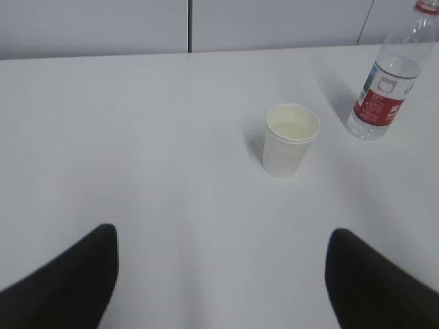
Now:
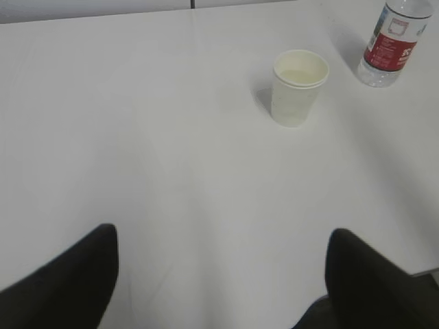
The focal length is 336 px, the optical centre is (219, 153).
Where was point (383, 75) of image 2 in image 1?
[372, 129]
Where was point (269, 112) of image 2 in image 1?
[261, 161]
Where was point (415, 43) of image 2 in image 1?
[403, 100]
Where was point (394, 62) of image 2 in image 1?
[383, 117]
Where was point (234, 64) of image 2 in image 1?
[228, 111]
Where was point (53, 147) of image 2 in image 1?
[39, 191]
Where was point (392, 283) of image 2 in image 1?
on the gripper
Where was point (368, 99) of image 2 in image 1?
[357, 152]
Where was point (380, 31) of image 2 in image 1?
[369, 88]
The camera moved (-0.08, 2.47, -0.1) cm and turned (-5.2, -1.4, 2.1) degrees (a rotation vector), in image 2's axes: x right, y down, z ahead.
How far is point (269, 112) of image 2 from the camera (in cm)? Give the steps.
Same point in image 1: (261, 161)
Lens distortion: small
Corrected for the turn = (261, 161) rotated by (5.2, 1.4, -2.1) degrees = (269, 129)
Disparity in y = 129 − 112 = 17 px
Pixels from centre = 129 − 153 = -24 px
Depth = (focal length × move down − pixels from centre × move ahead) ÷ disparity = (336 × 2.47 − (-24) × (-0.1)) ÷ 17 = (829.92 − 2.4) ÷ 17 = 827.52 ÷ 17 = 48.7 cm
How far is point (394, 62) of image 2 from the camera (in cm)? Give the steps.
Same point in image 1: (383, 117)
Lens distortion: small
Corrected for the turn = (383, 117) rotated by (5.2, 1.4, -2.1) degrees = (394, 79)
Disparity in y = 79 − 62 = 17 px
Pixels from centre = 79 − 153 = -74 px
Depth = (focal length × move down − pixels from centre × move ahead) ÷ disparity = (336 × 2.47 − (-74) × (-0.1)) ÷ 17 = (829.92 − 7.4) ÷ 17 = 822.52 ÷ 17 = 48.4 cm
